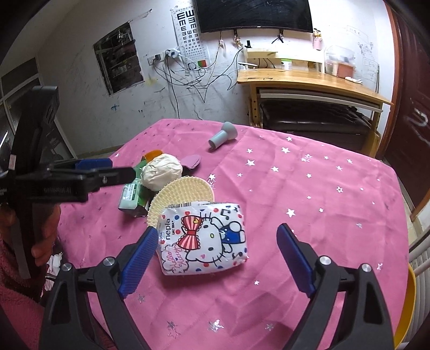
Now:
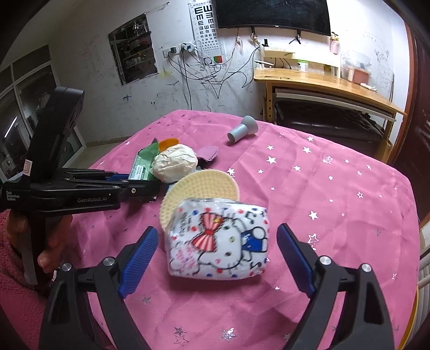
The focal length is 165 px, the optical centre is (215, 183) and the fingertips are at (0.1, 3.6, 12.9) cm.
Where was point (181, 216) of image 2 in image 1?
[165, 222]
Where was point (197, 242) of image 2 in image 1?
[183, 242]
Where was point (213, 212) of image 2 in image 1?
[192, 214]
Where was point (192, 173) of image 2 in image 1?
[173, 182]
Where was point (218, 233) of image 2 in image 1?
[200, 232]
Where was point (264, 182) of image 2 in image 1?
[243, 185]
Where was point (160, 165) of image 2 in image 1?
[149, 176]
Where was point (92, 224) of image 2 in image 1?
[89, 234]
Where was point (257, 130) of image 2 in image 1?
[237, 135]
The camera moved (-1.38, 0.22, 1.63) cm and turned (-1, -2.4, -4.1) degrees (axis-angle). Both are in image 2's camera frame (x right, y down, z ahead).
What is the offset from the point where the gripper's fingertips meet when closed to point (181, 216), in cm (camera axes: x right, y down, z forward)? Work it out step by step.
In image 1: (165, 222)
Lens distortion: too large to triangulate
Depth ≈ 12.2 cm
Right of the camera = (x - centre x) · depth / focal length = (181 - 215) · 12.2 / 165 = -2.5 cm
Down from the camera = (y - centre y) · depth / focal length = (216 - 183) · 12.2 / 165 = 2.4 cm
From the fingertips = (right, down, depth) - fingertips = (-2.5, 2.4, 12.2) - (0.1, 3.6, 12.9) = (-2.6, -1.2, -0.7) cm
Between the fingers? maybe
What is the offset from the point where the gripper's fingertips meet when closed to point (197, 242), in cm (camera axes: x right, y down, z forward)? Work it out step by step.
In image 1: (183, 242)
Lens distortion: too large to triangulate
Depth ≈ 11.1 cm
Right of the camera ≈ -1.3 cm
Down from the camera ≈ 4.1 cm
From the fingertips = (right, down, depth) - fingertips = (-1.3, 4.1, 11.1) - (0.1, 3.6, 12.9) = (-1.4, 0.5, -1.8) cm
Between the fingers? yes
